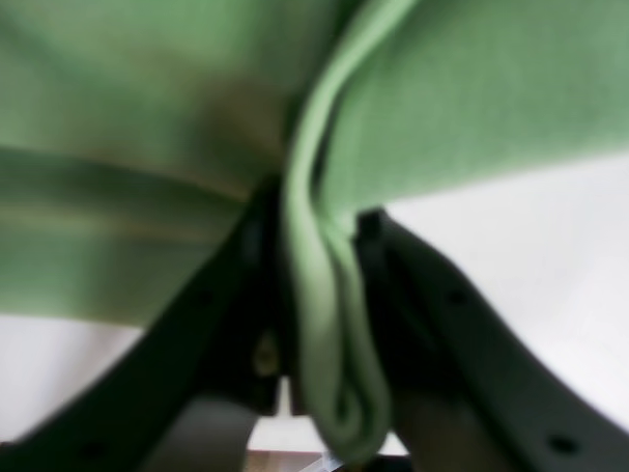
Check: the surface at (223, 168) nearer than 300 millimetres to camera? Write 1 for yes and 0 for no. 1
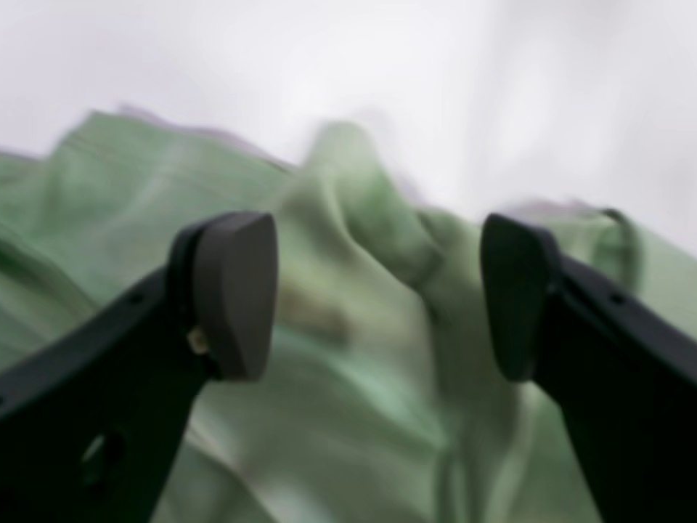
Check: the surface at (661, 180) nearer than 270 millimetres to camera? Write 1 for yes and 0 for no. 1
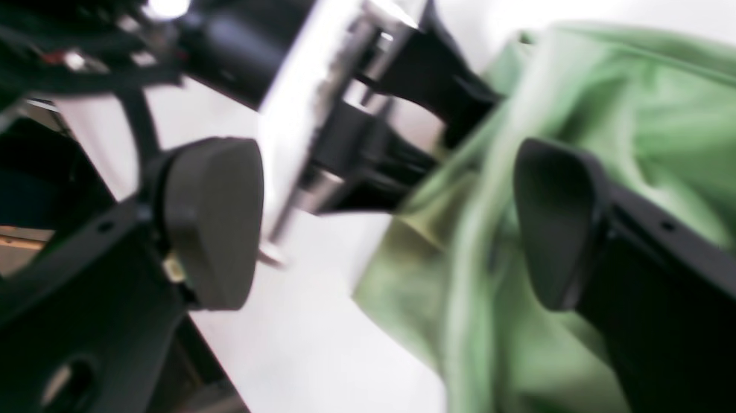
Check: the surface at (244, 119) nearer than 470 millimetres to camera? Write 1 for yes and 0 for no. 1
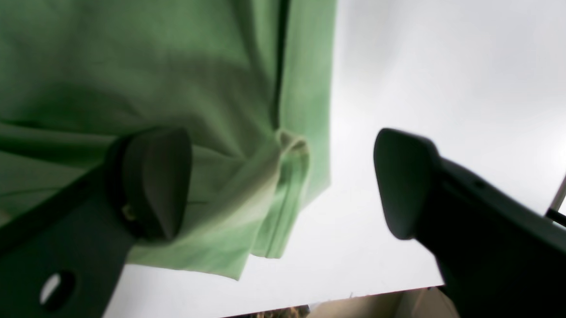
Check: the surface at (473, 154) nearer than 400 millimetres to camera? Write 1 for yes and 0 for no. 1
